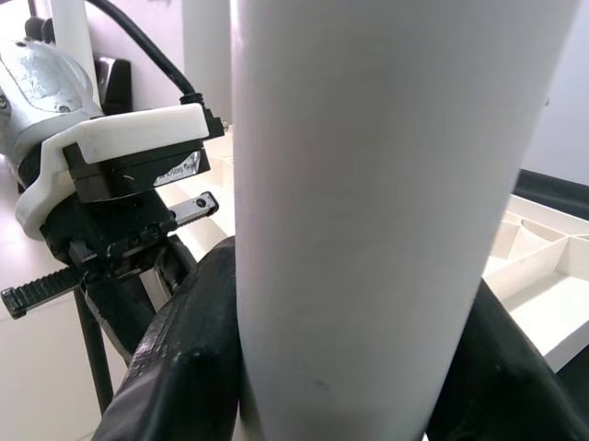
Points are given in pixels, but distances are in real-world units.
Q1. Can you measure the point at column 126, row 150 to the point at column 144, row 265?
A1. 8.0 centimetres

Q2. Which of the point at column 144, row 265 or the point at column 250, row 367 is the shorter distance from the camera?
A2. The point at column 250, row 367

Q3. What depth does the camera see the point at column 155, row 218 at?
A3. 16.7 centimetres

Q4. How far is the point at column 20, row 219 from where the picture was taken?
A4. 15.7 centimetres

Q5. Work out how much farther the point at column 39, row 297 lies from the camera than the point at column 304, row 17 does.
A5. 11.1 centimetres

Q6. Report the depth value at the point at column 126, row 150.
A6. 11.8 centimetres

